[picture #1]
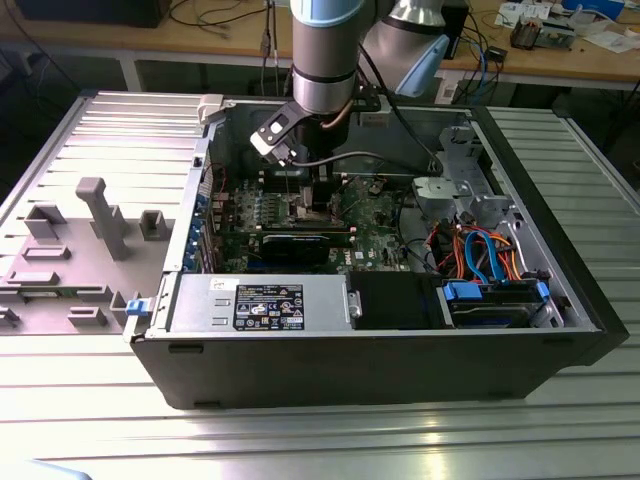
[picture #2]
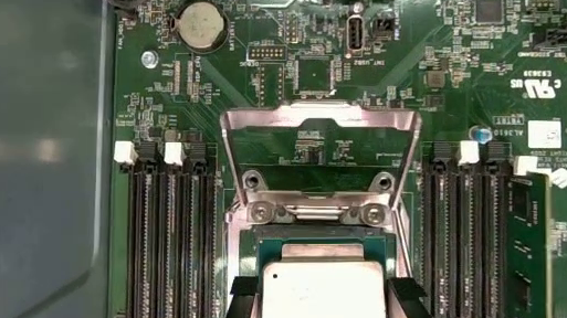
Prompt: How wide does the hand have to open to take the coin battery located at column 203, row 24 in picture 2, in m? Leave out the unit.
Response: 0.022

